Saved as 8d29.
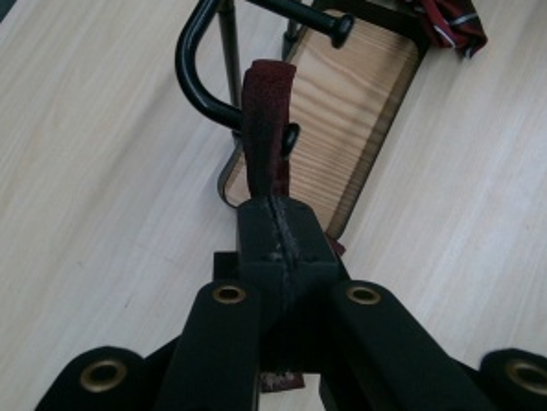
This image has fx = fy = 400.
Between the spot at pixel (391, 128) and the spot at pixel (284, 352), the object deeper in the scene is the spot at pixel (391, 128).
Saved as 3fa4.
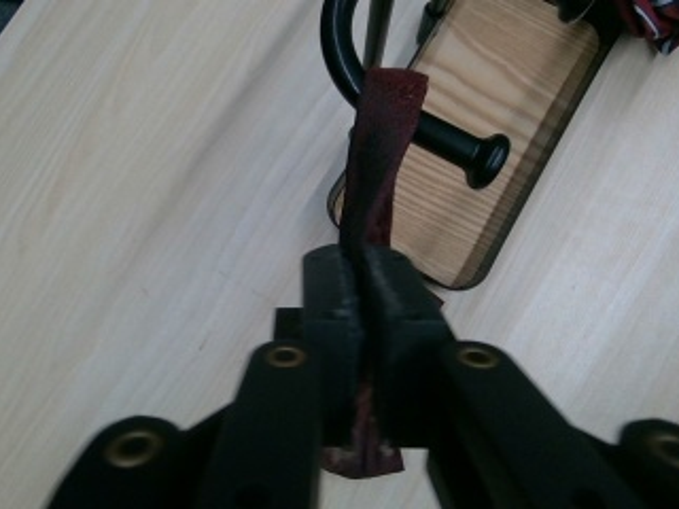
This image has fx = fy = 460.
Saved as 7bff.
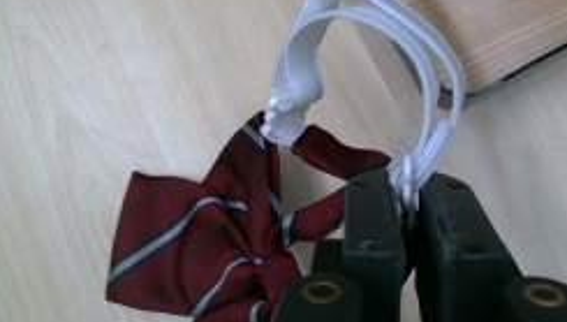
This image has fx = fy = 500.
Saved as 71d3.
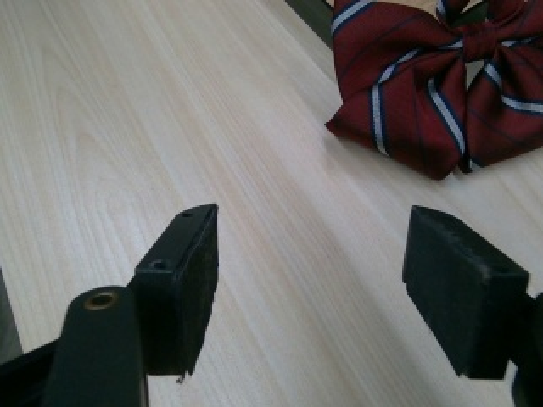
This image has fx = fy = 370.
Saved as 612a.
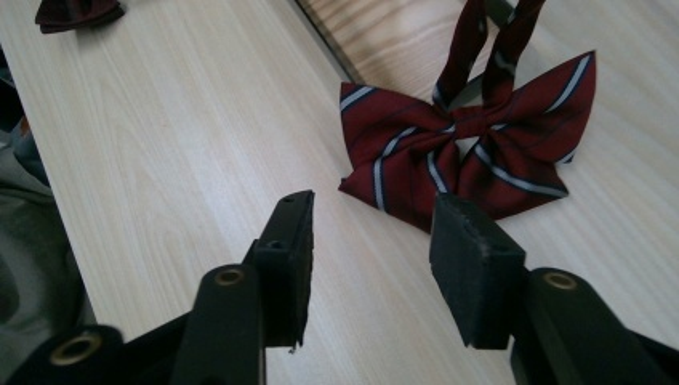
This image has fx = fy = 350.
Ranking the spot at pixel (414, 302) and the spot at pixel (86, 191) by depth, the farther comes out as the spot at pixel (86, 191).
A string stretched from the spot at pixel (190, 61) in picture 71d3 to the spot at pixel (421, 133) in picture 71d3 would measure 15.1 centimetres.
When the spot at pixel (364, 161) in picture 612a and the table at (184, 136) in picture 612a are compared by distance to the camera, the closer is the spot at pixel (364, 161) in picture 612a.
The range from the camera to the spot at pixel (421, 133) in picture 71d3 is 17.4 centimetres.
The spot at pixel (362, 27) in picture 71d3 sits 17.1 centimetres from the camera.
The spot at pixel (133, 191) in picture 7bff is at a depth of 24.8 centimetres.
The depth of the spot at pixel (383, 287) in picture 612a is 21.0 centimetres.
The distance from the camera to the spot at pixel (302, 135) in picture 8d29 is 32.6 centimetres.
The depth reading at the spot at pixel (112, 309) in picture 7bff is 24.7 centimetres.
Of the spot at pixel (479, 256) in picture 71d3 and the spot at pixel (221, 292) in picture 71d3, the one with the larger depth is the spot at pixel (221, 292) in picture 71d3.
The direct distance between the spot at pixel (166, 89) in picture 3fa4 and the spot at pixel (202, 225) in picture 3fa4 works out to 10.0 centimetres.
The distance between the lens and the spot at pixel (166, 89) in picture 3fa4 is 30.8 centimetres.
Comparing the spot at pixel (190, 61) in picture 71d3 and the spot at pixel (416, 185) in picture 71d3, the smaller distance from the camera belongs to the spot at pixel (416, 185) in picture 71d3.
